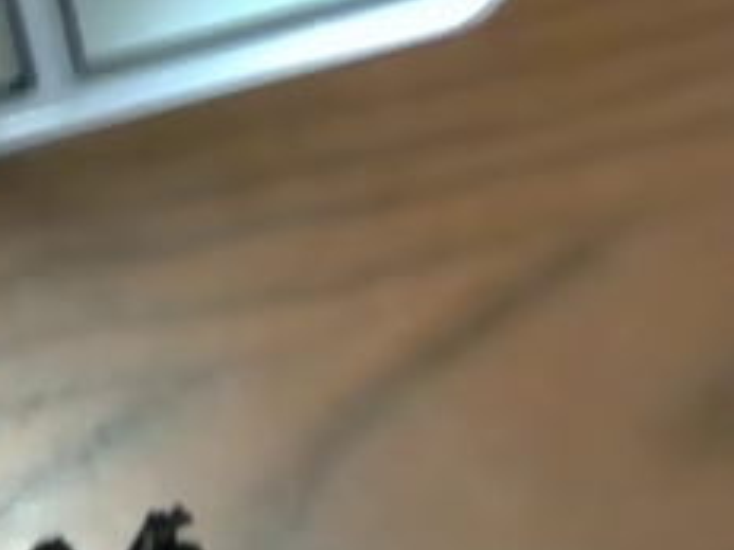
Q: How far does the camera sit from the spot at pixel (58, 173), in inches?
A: 6.1 inches
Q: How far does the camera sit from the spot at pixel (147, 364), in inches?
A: 6.6 inches
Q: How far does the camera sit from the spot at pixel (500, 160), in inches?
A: 7.5 inches
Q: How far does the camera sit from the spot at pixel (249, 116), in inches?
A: 6.6 inches
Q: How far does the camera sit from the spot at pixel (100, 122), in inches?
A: 6.2 inches
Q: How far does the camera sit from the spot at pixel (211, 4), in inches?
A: 5.8 inches
